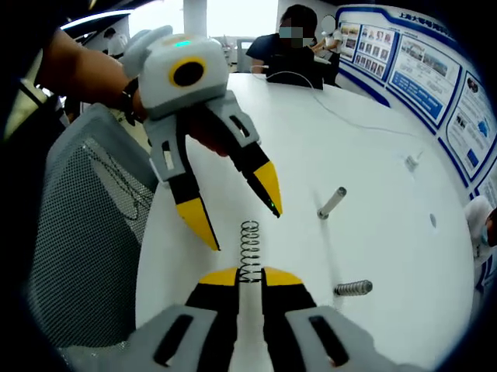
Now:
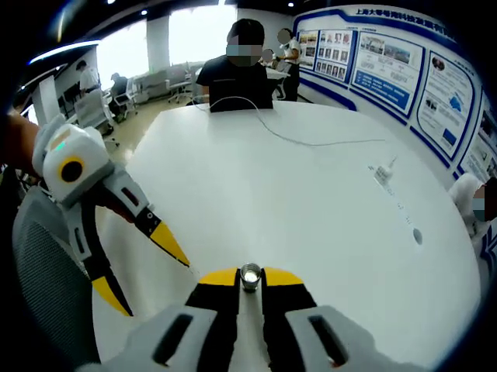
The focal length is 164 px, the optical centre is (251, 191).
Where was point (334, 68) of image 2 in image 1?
[373, 64]
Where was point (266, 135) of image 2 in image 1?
[321, 109]
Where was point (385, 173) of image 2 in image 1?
[413, 162]
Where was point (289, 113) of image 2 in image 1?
[336, 96]
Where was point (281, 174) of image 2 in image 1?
[336, 140]
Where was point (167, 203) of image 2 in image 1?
hidden
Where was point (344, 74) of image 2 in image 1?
[382, 72]
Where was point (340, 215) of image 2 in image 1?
[379, 180]
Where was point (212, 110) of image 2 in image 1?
[269, 80]
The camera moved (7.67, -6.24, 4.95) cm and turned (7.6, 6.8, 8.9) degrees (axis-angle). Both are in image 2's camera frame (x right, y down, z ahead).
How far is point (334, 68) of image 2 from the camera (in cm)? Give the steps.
Match in image 1: (373, 64)
Lens distortion: too large to triangulate
Depth by eye ≈ 206.2 cm
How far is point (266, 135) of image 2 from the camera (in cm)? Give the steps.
Match in image 1: (321, 109)
Lens distortion: too large to triangulate
Depth by eye ≈ 39.7 cm
